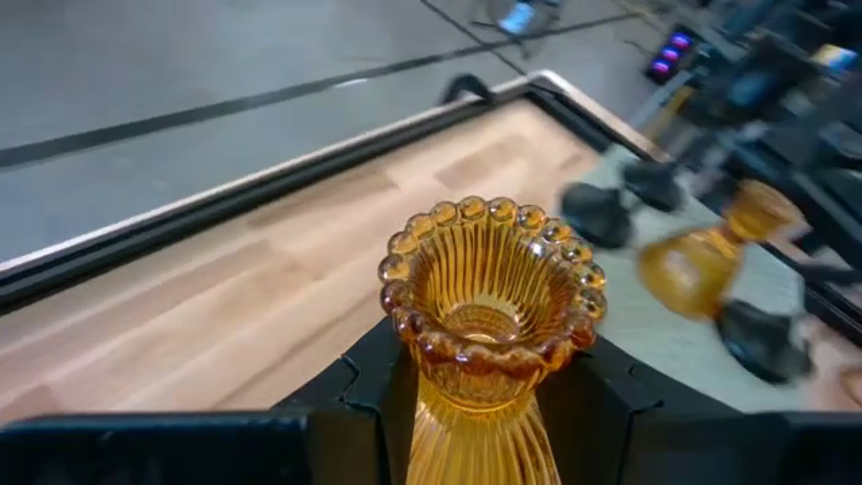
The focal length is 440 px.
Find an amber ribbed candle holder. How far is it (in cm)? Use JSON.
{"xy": [492, 298], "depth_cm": 10.1}
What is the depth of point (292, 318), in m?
0.357
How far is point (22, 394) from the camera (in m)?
0.264
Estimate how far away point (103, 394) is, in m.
0.278
